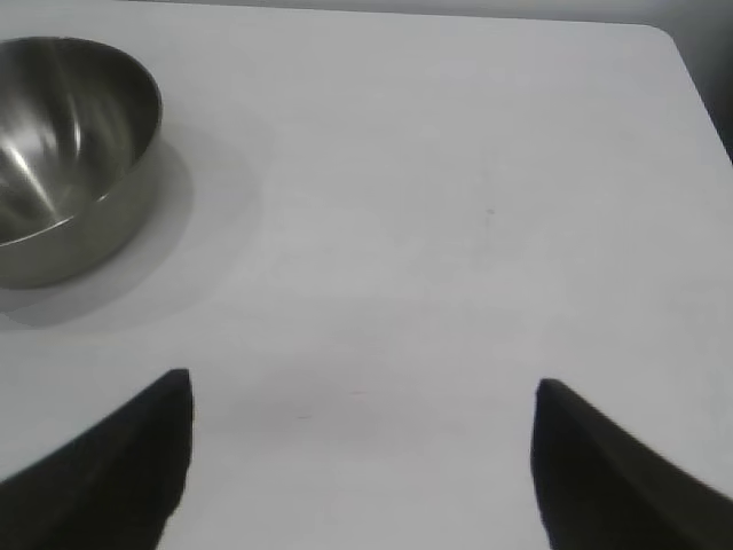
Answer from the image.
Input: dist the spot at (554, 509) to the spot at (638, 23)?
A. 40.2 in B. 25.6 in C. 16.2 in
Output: B. 25.6 in
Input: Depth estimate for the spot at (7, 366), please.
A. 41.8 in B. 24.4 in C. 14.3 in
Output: C. 14.3 in
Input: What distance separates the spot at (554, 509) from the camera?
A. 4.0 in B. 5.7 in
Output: A. 4.0 in
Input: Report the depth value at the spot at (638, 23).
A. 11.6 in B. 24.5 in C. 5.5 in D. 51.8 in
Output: B. 24.5 in
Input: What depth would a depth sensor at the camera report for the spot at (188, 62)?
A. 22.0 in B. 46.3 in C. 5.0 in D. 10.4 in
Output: A. 22.0 in
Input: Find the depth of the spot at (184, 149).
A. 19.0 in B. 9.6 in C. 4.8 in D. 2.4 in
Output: A. 19.0 in
